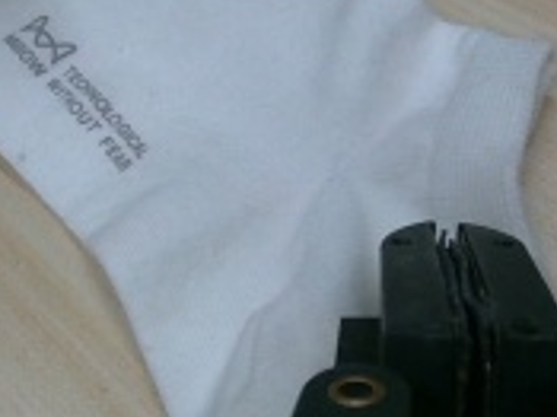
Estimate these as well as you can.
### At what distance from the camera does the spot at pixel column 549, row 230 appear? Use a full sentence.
Relative to the camera, the spot at pixel column 549, row 230 sits at a depth of 11.5 centimetres.

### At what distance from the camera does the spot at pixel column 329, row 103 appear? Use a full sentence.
Relative to the camera, the spot at pixel column 329, row 103 sits at a depth of 12.6 centimetres.

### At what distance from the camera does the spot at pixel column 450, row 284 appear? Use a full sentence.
Relative to the camera, the spot at pixel column 450, row 284 sits at a depth of 8.3 centimetres.

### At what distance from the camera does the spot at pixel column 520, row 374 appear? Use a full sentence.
Relative to the camera, the spot at pixel column 520, row 374 sits at a depth of 6.8 centimetres.

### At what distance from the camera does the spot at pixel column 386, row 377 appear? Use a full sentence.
Relative to the camera, the spot at pixel column 386, row 377 sits at a depth of 6.9 centimetres.

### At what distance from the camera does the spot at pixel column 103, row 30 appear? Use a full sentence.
Relative to the camera, the spot at pixel column 103, row 30 sits at a depth of 15.2 centimetres.

